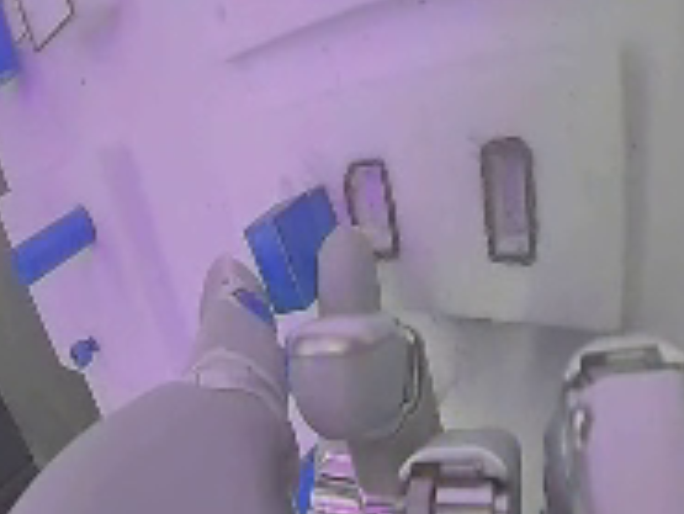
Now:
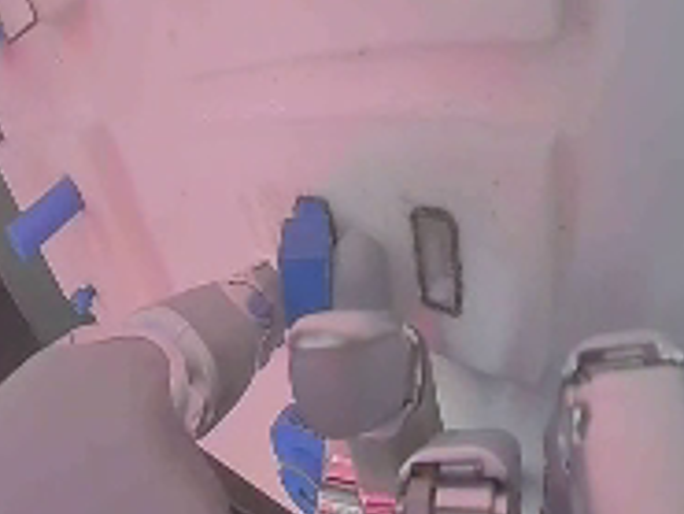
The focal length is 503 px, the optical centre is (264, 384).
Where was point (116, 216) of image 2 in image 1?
[130, 244]
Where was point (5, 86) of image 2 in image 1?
[18, 125]
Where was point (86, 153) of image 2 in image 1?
[102, 176]
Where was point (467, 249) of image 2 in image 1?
[543, 181]
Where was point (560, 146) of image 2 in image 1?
[625, 58]
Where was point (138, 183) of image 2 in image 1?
[158, 206]
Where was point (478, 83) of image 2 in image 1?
[543, 9]
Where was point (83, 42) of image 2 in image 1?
[112, 53]
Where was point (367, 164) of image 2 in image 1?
[430, 112]
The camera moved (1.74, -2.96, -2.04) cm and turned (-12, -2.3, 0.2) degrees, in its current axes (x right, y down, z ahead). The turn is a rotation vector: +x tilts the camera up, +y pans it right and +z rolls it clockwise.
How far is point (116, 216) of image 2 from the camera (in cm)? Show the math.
In image 1: (130, 244)
Lens distortion: too large to triangulate
Estimated depth ≈ 21.5 cm
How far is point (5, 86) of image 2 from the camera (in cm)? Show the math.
In image 1: (18, 125)
Lens distortion: too large to triangulate
Estimated depth ≈ 24.5 cm
